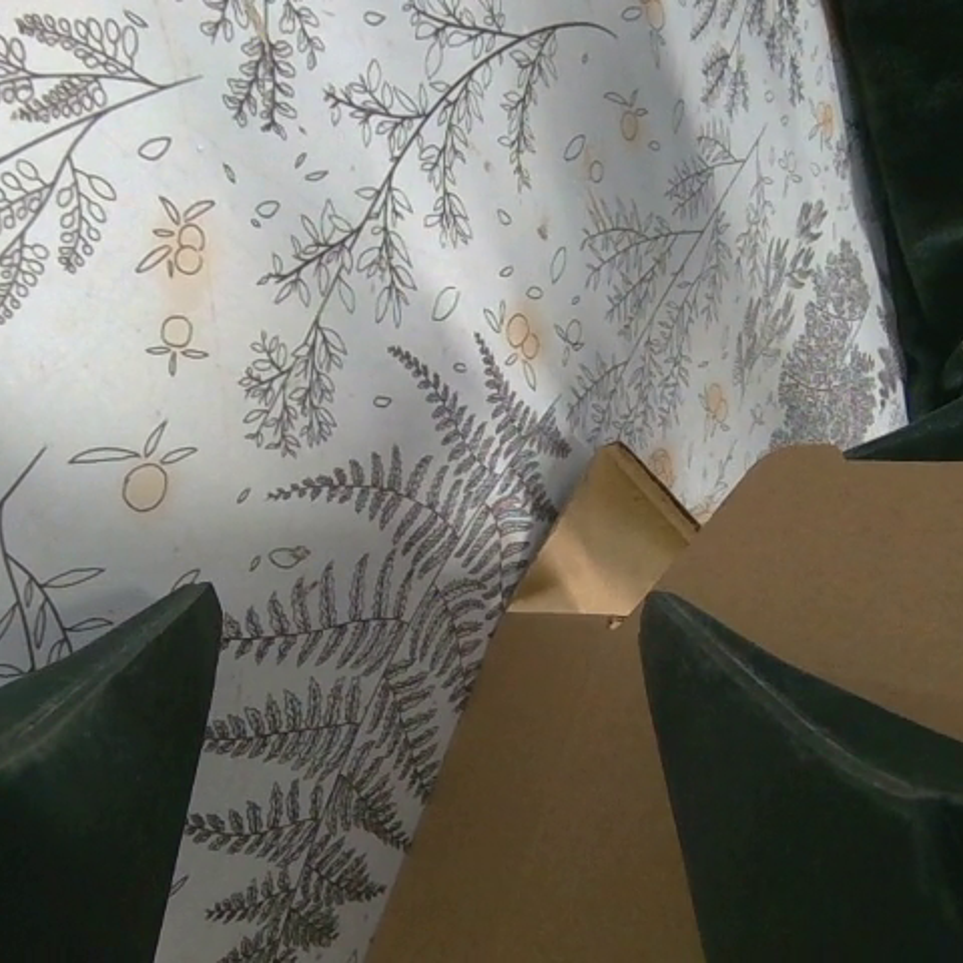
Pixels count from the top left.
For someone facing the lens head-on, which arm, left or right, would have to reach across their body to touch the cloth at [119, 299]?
left

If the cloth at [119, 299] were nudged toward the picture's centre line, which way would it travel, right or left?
right

